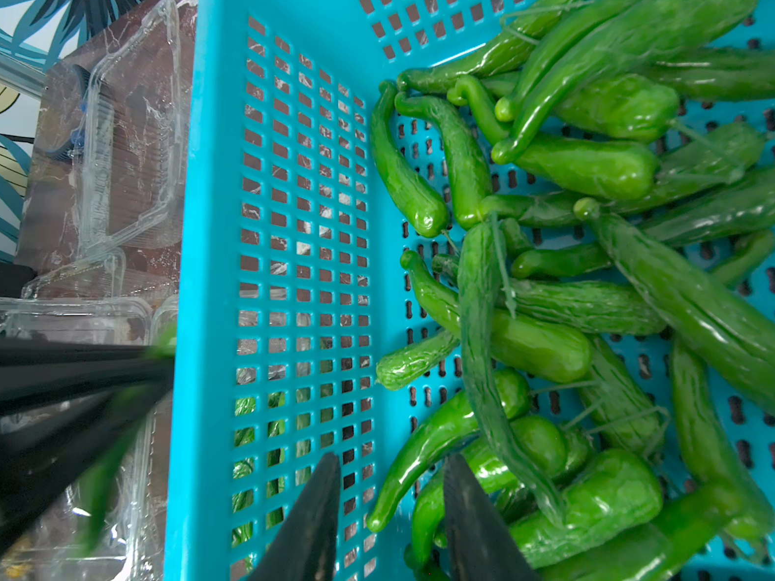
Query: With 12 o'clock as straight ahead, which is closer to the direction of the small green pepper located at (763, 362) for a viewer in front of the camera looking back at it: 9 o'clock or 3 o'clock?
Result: 9 o'clock.
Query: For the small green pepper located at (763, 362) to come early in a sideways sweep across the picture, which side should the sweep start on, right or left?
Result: Right.
